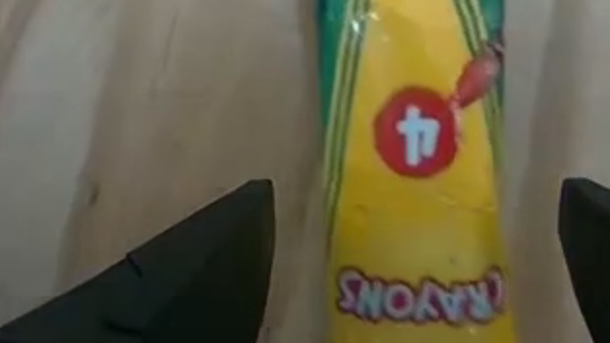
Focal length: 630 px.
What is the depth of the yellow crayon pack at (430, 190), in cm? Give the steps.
Real size ≈ 2.9 cm
Endpoints: (326, 194), (496, 188)
Size in the image = √((496 − 326)² + (194 − 188)²) = 170 px
Distance from the camera = focal length × real size ÷ size in the image = 630 × 2.9 ÷ 170 = 10.7 cm
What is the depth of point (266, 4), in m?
0.125
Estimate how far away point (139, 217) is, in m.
0.119
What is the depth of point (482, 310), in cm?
10.8
